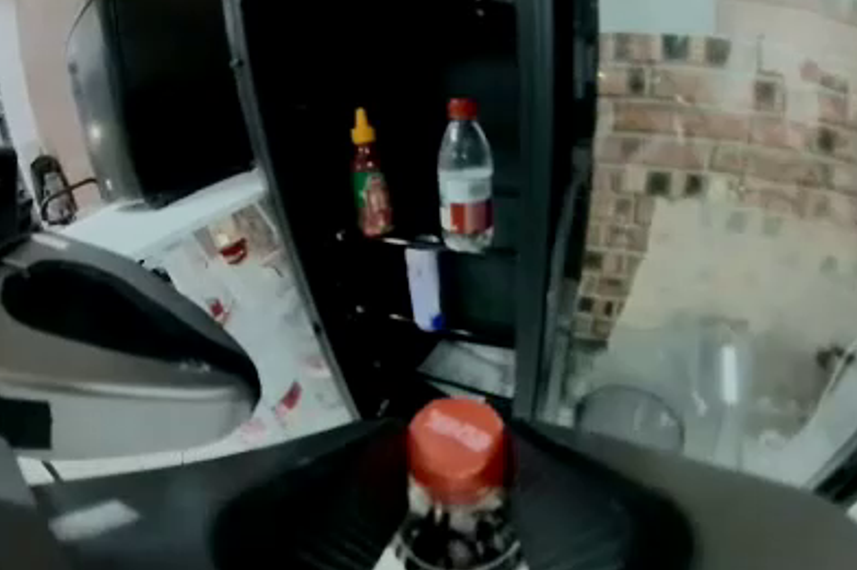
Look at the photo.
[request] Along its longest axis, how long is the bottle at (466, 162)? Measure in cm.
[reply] 17.4 cm
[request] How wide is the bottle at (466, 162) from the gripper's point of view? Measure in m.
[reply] 0.060 m
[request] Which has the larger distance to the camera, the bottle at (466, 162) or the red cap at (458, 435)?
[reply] The bottle
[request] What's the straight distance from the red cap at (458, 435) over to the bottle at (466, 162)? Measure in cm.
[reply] 31.8 cm
